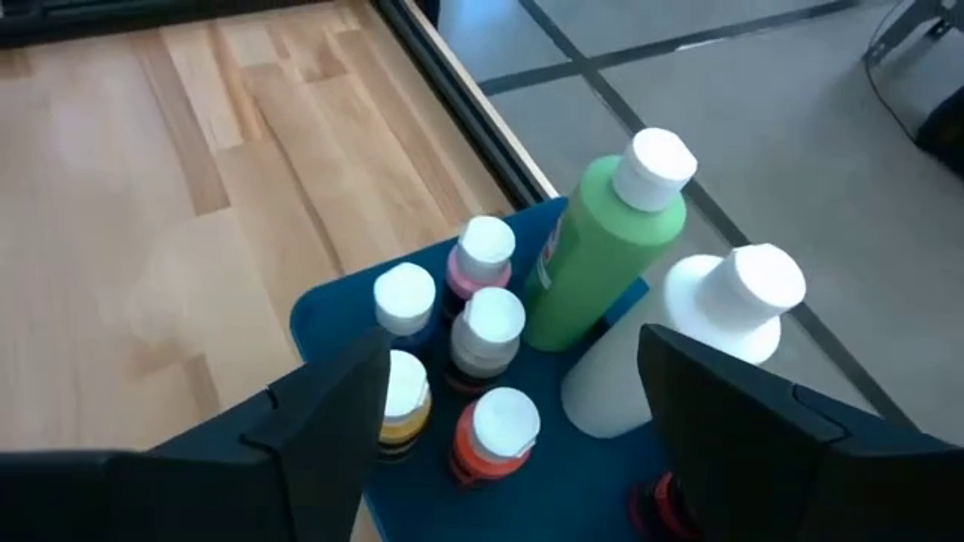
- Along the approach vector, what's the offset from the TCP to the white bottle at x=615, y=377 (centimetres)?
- 11.2 centimetres.
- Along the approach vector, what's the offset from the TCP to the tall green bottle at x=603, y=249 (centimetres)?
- 10.8 centimetres.
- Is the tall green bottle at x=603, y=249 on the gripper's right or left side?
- Right.
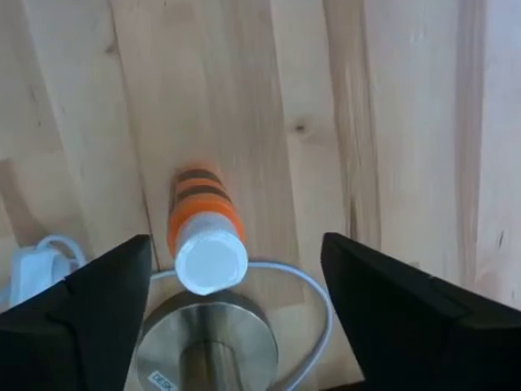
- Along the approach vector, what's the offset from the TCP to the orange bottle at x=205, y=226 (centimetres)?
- 2.5 centimetres.
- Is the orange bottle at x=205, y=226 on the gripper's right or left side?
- Left.
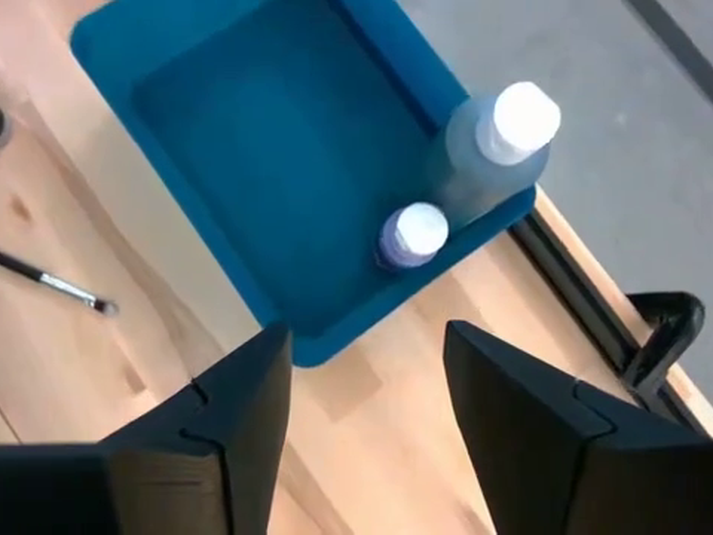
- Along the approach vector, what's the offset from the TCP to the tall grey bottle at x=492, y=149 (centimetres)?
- 11.2 centimetres.
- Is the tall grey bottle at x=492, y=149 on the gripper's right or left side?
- Right.
